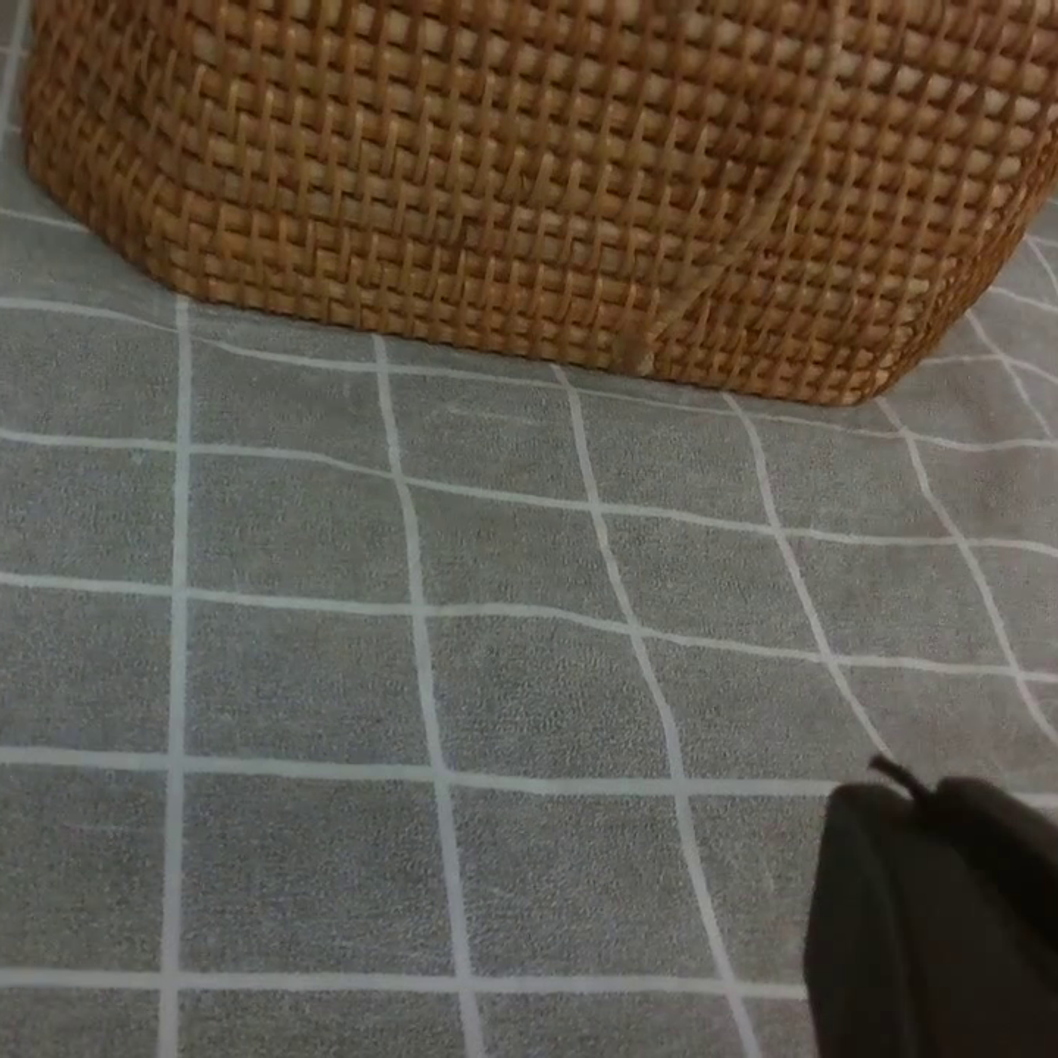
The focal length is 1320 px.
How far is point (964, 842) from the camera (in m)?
0.103
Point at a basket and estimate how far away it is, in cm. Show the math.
Pixel: (563, 177)
Edge pixels: (58, 202), (1044, 202)
Size in the image = 1044 - 58 = 986 px
Real size ≈ 24.4 cm
Depth = focal length · real size / size in the image = 1320 · 24.4 / 986 = 32.7 cm
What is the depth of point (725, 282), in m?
0.322
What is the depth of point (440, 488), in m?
0.305
